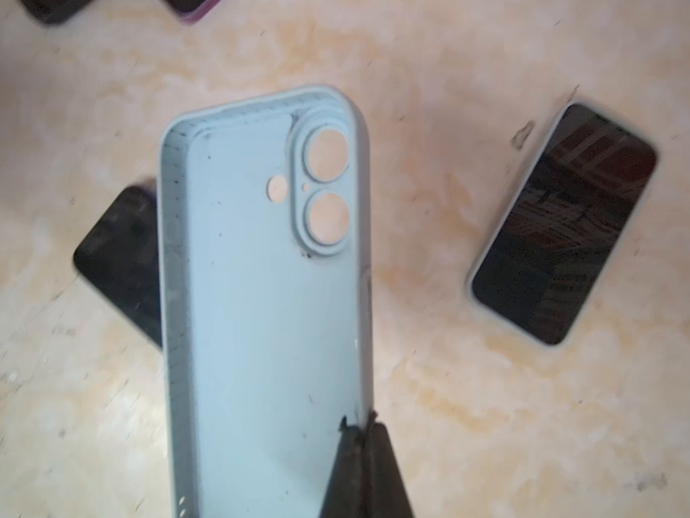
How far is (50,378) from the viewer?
0.807 feet

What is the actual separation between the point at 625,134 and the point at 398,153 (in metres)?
0.151

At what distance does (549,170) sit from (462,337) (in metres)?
0.120

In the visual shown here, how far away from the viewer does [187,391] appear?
125mm

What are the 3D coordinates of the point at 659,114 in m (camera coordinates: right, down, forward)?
(0.223, -0.096, 0.229)

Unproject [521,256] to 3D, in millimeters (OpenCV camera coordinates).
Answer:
(117, -1, 220)

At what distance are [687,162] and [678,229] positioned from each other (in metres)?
0.045

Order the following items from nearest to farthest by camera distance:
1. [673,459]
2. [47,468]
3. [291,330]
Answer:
1. [291,330]
2. [673,459]
3. [47,468]

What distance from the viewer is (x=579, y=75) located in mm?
234

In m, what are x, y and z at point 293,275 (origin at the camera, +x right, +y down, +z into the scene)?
(-0.016, 0.005, 0.108)

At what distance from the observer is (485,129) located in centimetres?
23.6

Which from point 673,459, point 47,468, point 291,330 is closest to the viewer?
point 291,330

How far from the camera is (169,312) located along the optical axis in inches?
4.79

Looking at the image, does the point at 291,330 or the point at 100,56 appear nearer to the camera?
the point at 291,330

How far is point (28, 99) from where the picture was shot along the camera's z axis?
0.856 feet

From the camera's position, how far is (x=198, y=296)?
0.122 metres

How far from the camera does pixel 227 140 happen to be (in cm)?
11.4

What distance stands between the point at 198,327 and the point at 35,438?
21.9cm

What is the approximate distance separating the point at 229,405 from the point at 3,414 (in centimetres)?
23.7

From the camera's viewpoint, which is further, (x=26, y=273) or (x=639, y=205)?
(x=26, y=273)

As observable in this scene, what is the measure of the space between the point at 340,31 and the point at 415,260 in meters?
0.164

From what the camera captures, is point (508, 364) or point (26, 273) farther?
point (26, 273)

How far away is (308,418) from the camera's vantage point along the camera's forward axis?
108 mm
